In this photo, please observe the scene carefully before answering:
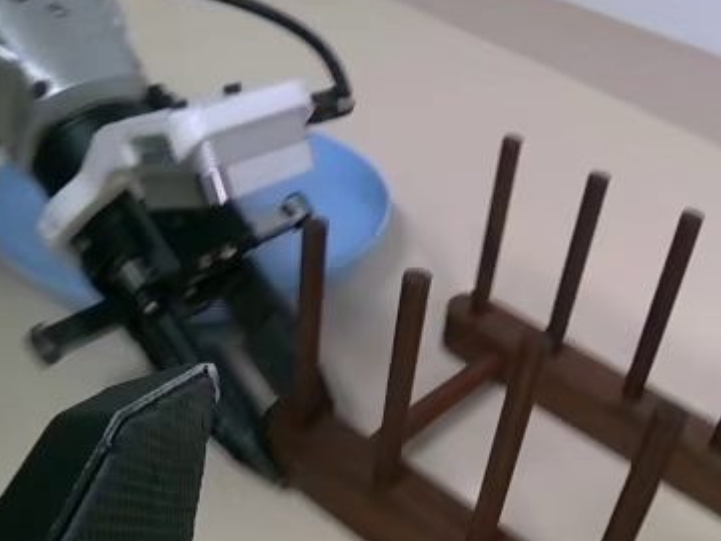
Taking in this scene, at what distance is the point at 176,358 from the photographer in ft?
0.89

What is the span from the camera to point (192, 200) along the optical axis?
23.7 centimetres

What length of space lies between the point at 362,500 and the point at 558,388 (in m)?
0.10

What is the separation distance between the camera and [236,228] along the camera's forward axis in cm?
27.9

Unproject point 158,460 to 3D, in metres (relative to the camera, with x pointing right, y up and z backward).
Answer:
(-0.021, -0.020, -0.083)

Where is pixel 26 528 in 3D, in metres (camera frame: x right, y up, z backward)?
(-0.027, -0.021, -0.064)

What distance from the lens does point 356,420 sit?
298 millimetres

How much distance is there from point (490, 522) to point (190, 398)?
0.16 meters

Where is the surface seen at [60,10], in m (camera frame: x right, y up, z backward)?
(-0.101, 0.088, -0.281)

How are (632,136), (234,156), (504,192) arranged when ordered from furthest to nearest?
1. (632,136)
2. (504,192)
3. (234,156)

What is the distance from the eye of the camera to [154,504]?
8.1 cm

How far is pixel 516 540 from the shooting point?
23.5 centimetres

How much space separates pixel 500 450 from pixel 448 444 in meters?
0.07

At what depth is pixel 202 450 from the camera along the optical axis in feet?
0.32

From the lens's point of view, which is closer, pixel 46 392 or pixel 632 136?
pixel 46 392

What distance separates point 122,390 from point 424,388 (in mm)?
239

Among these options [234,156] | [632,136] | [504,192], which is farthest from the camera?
[632,136]

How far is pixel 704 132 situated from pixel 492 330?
36.2 cm

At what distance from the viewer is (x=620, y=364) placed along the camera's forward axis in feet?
1.12

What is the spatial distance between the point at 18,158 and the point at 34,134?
0.060ft

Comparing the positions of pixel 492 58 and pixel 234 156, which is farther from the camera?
pixel 492 58

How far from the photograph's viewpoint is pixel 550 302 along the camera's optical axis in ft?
1.22
